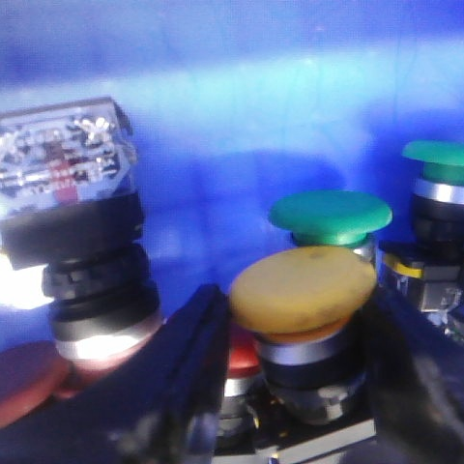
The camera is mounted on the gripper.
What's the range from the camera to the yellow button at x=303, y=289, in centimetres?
10.9

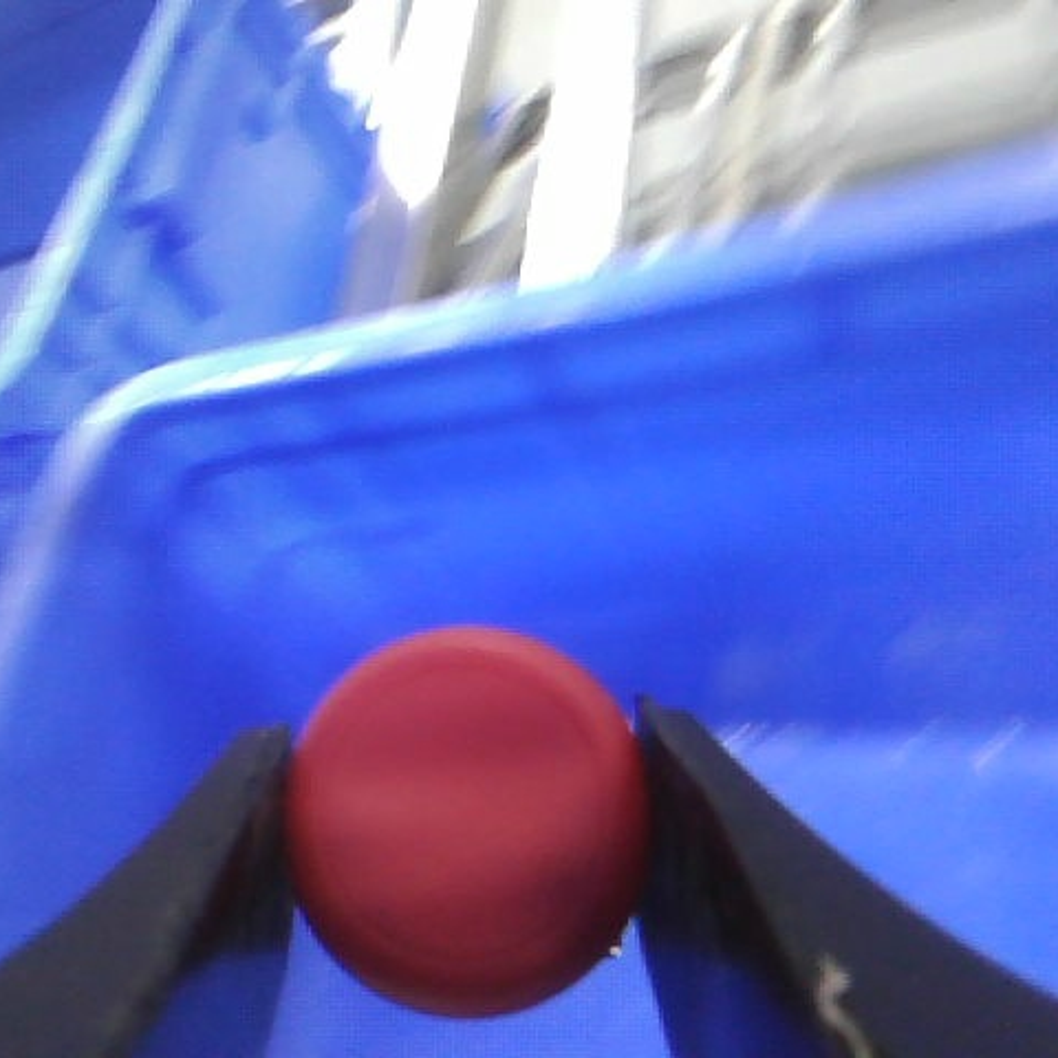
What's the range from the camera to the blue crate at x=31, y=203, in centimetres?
70.4

